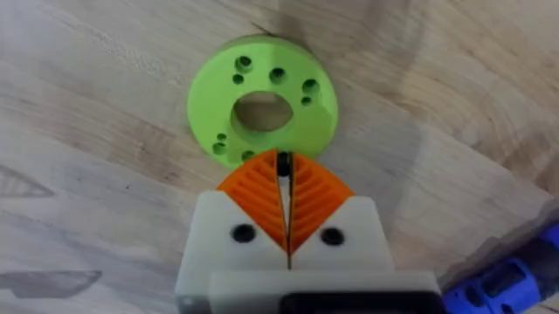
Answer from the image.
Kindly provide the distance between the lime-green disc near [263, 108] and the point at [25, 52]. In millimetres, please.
143 mm
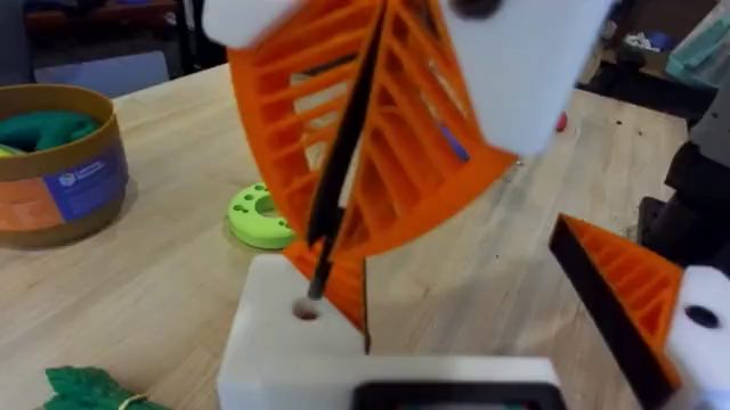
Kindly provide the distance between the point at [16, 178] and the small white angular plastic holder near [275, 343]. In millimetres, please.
317 mm
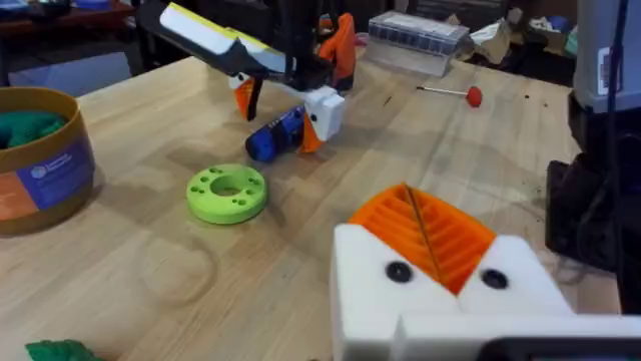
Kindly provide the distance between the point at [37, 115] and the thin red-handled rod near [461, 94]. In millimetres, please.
687 mm
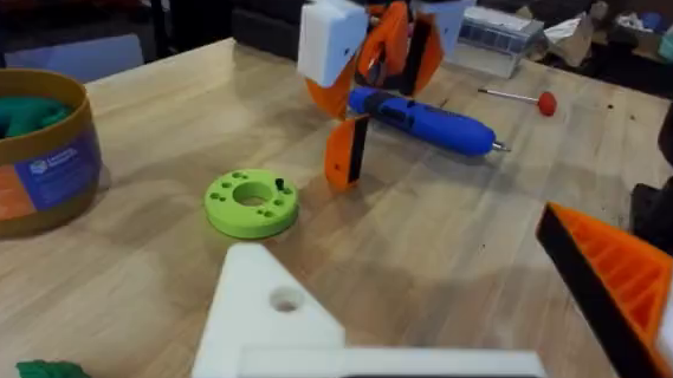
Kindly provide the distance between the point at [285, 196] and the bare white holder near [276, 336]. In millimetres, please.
302 mm
